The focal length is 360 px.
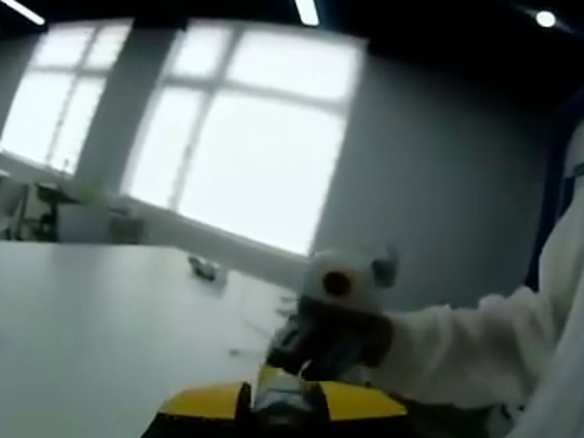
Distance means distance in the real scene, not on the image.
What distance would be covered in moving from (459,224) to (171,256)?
1.890m

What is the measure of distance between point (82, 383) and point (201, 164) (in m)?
2.360

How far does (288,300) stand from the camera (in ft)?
5.992

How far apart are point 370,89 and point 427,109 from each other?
1.455 feet

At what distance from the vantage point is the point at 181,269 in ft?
5.586

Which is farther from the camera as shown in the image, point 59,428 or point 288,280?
point 288,280

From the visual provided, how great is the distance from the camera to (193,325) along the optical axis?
0.989 m

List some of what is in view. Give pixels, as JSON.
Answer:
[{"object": "gland", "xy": [283, 410]}]

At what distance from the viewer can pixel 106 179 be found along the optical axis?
112.47 inches

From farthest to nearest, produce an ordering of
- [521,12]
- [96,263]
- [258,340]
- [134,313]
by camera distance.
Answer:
1. [521,12]
2. [96,263]
3. [258,340]
4. [134,313]

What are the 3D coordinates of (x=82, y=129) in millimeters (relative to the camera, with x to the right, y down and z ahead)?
(-2030, -883, 2950)

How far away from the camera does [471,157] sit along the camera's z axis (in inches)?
89.62

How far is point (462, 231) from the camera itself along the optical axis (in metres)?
2.264

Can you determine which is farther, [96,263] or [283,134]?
[283,134]

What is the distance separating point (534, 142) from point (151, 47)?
3362mm

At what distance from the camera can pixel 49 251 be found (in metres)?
1.117

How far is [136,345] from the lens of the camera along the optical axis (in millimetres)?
723

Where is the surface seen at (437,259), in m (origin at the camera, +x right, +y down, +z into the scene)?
(1.004, 0.279, 2.290)
